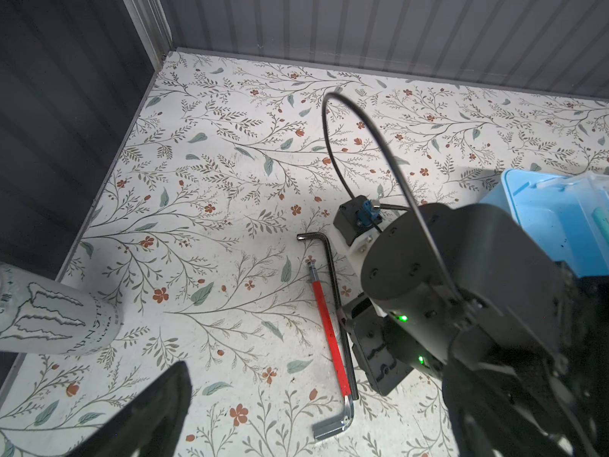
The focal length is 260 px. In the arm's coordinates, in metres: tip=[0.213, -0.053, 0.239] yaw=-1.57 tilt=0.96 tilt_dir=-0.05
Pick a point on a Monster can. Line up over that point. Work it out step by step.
Monster can: at (15, 311)
Spot straight below the gripper: (299, 377)
Offset right in the image ~ -0.211 m
Offset up in the image ~ 0.041 m
Image right, in the arm's axes = (cos(yaw), sin(yaw)) = (cos(-1.57), sin(-1.57)) = (0.001, -1.000)
Image up, in the arm's axes = (-sin(yaw), cos(yaw)) = (1.000, 0.001)
Move = offset right * image right + offset up * image up = -0.211 * (0.001, -1.000) + 0.041 * (1.000, 0.001) = (0.041, 0.211) m
Target = tip + move = (0.213, -0.053) + (0.041, 0.211) = (0.254, 0.158) m
Length of the move = sqrt(0.041**2 + 0.211**2) = 0.215 m
Lined up before moving (within 0.02 m)? 0.215 >= 0.02, so no
